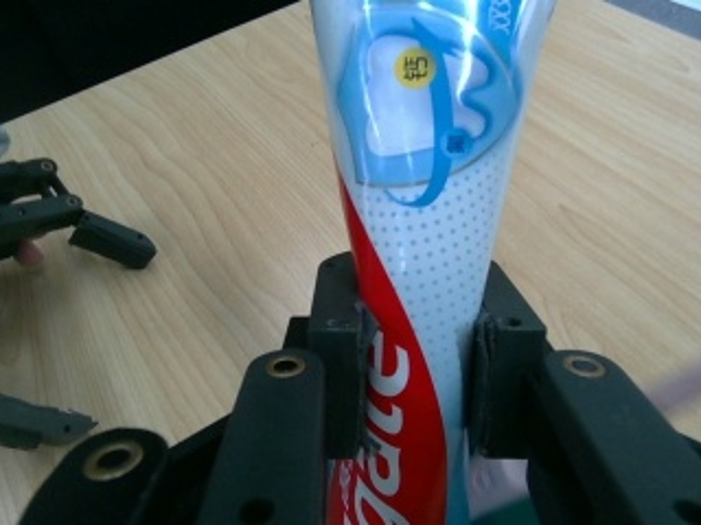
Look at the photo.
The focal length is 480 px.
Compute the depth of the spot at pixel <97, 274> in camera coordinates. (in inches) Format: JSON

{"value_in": 10.8}

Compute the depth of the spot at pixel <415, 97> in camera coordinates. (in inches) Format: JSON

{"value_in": 2.5}

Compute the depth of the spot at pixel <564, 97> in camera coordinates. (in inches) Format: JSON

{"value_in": 12.9}

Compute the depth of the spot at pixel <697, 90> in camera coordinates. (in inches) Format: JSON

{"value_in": 12.5}

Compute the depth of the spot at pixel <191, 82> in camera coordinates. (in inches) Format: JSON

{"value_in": 14.9}

